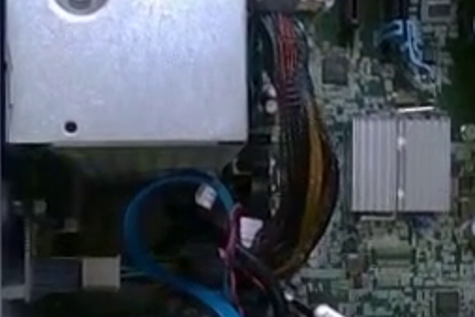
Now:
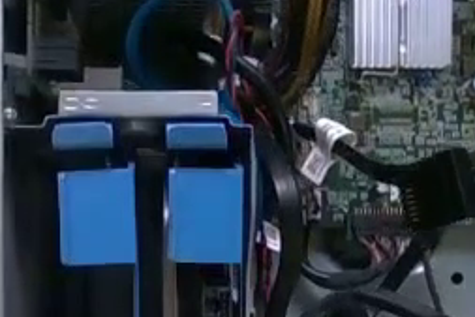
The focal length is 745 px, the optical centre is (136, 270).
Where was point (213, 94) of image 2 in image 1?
out of view
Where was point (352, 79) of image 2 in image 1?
[350, 222]
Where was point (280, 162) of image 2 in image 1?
out of view
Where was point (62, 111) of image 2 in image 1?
out of view
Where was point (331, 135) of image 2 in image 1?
out of view
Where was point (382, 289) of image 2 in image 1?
out of view
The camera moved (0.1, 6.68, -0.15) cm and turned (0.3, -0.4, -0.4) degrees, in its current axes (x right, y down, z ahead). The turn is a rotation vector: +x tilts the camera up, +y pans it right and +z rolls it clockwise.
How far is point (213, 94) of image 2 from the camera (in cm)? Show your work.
Match in image 1: out of view, so can't triangulate
Estimated depth ≈ 20.3 cm
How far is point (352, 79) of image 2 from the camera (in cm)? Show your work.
Match in image 1: (350, 222)
Lens distortion: small
Corrected for the turn = (350, 222) rotated by (-0.3, 0.4, 0.4) degrees = (356, 227)
Parallax in y = 227 − 79 = 148 px
Pixels from centre = 227 − 270 = -43 px
Depth = (focal length × move down − pixels from centre × move ahead) ÷ parallax = (745 × 6.68 − (-43) × (-0.15)) ÷ 148 = (4976.6 − 6.45) ÷ 148 = 4970.15 ÷ 148 = 33.6 cm
